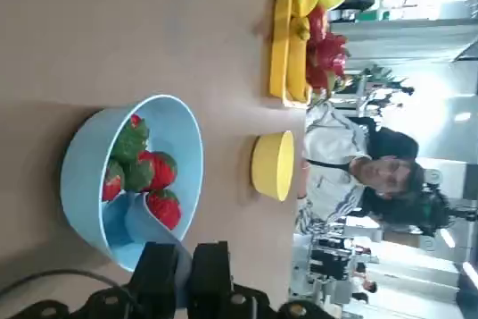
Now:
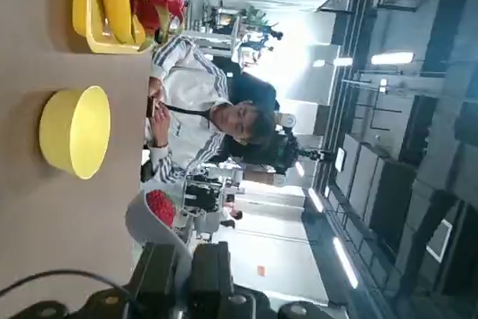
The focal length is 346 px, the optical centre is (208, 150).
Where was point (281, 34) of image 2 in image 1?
[412, 89]
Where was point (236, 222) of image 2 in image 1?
[370, 295]
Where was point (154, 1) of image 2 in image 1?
[323, 67]
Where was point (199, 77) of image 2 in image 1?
[337, 133]
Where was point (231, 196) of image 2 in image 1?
[362, 265]
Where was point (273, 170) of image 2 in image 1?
[418, 231]
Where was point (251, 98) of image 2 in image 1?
[394, 153]
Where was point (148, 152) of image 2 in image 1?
hidden
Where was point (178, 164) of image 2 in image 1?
[318, 216]
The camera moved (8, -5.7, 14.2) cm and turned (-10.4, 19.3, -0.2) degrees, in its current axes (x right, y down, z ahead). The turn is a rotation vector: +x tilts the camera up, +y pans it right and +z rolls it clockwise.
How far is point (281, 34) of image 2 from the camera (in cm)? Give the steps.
Same point in image 1: (412, 89)
Lens distortion: small
With the camera's turn undone = (412, 89) rotated by (10.4, -19.3, 0.2) degrees = (282, 34)
Parallax in x = 282 - 281 = 1 px, too small to triangulate
Depth ~ 545.4 cm
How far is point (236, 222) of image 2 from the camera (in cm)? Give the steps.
Same point in image 1: (370, 295)
Lens distortion: small
With the camera's turn undone = (370, 295) rotated by (10.4, -19.3, 0.2) degrees = (238, 216)
Parallax in y = 216 - 222 = -6 px, too small to triangulate
Depth ~ 680.9 cm
